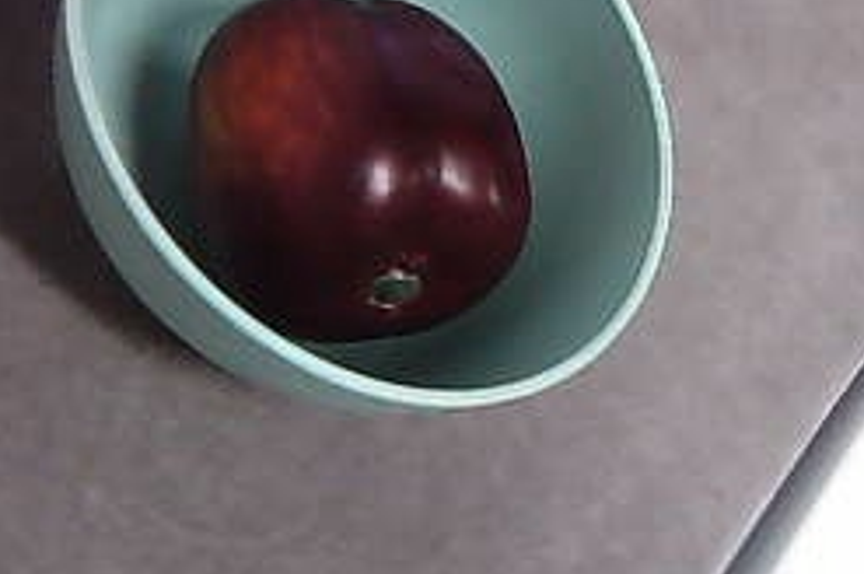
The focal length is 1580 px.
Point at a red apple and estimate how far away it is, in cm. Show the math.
Pixel: (362, 169)
Edges: (362, 1), (362, 337)
Apparent size = 337 − 1 = 336 px
Actual size ≈ 6.1 cm
Distance = focal length × actual size / apparent size = 1580 × 6.1 / 336 = 28.7 cm
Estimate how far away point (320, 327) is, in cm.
30.0
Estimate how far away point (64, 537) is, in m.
0.29
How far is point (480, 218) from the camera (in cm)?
29.7
